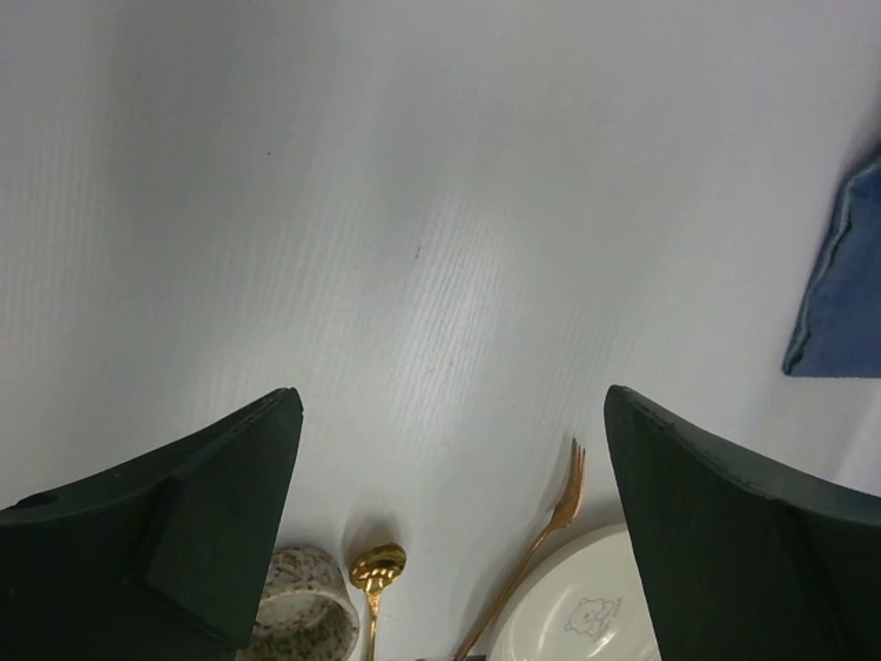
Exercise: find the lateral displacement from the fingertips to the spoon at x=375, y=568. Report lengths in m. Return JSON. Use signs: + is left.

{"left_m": 0.044}

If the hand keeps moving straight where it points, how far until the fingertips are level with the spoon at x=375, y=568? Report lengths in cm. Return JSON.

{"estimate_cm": 1.6}

